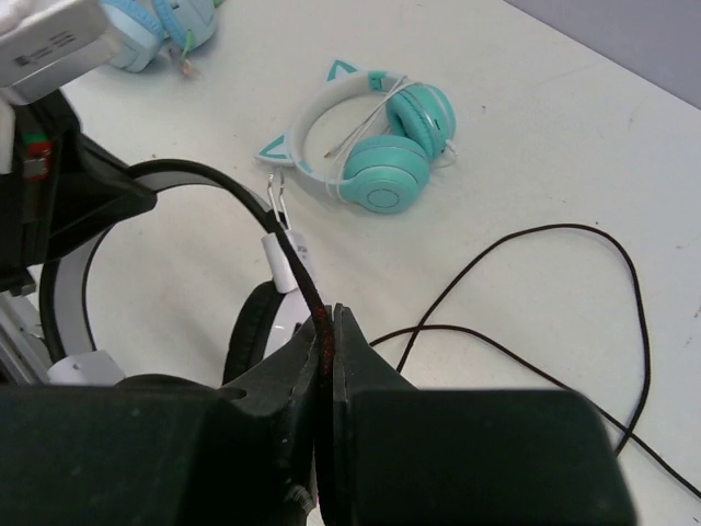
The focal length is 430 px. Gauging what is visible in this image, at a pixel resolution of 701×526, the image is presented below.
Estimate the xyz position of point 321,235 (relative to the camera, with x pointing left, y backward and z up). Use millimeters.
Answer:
(32, -474, 38)

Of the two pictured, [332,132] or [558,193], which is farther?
[332,132]

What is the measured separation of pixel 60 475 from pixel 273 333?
0.210 m

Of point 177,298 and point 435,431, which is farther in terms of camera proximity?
point 177,298

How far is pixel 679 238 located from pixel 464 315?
24.8cm

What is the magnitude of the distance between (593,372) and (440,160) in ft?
0.897

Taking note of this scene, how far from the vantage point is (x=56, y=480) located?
0.030 meters

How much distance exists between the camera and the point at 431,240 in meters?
0.465

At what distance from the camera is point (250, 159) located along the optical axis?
0.515 meters

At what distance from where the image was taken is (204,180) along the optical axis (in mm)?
254

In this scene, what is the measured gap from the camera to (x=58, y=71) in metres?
0.133

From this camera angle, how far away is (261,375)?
0.286ft

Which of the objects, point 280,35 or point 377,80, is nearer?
point 377,80

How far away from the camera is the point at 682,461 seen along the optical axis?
37.6 cm

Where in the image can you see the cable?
(561, 226)

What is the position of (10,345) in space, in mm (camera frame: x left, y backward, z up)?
(366, -456, -82)

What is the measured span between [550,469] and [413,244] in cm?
43.9

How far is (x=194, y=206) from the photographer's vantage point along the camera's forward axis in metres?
0.495
